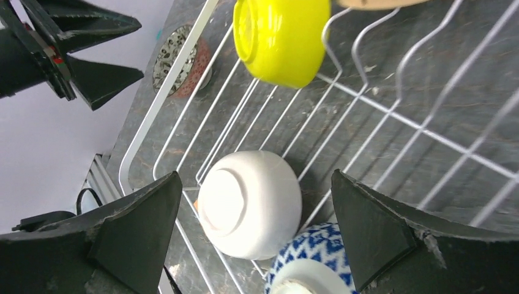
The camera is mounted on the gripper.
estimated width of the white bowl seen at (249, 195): 3.9 inches
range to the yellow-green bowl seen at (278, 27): 7.8 inches
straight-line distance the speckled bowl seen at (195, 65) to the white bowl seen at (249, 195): 8.8 inches
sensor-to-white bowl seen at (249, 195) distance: 8.7 inches
